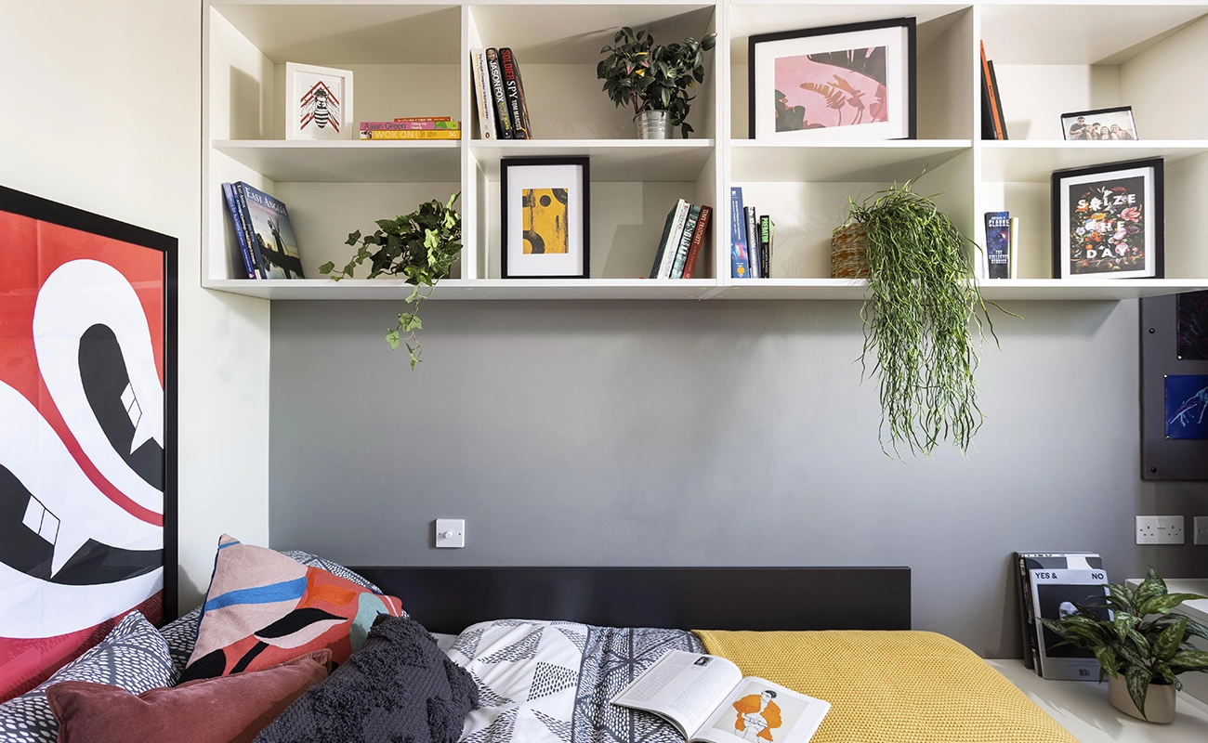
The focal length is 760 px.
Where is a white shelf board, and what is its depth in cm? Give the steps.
Position in the image: (474, 286)
Edge pixels: (205, 283), (716, 286)
Apparent size = sqrt((716 - 205)**2 + (286 - 283)**2) = 511 px
Actual size ~ 125.0 cm
Distance = focal length * actual size / apparent size = 760 * 125.0 / 511 = 185.9 cm
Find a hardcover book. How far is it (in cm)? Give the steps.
Position in the image: (270, 233)
Edge pixels: (242, 181), (290, 278)
Apparent size = sqrt((290 - 242)**2 + (278 - 181)**2) = 108 px
Actual size ~ 27.5 cm
Distance = focal length * actual size / apparent size = 760 * 27.5 / 108 = 193.5 cm
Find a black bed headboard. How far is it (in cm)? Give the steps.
Position in the image: (651, 597)
Edge pixels: (351, 568), (907, 597)
Apparent size = sqrt((907 - 351)**2 + (597 - 568)**2) = 557 px
Actual size ~ 150.5 cm
Distance = focal length * actual size / apparent size = 760 * 150.5 / 557 = 205.4 cm
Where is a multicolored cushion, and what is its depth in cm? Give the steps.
Position in the image: (277, 611)
Edge pixels: (202, 619), (400, 602)
Apparent size = sqrt((400 - 202)**2 + (619 - 602)**2) = 199 px
Actual size ~ 40.7 cm
Distance = focal length * actual size / apparent size = 760 * 40.7 / 199 = 155.4 cm
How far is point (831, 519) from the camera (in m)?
2.081
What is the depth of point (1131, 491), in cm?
207.5
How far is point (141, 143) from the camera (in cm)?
158.7
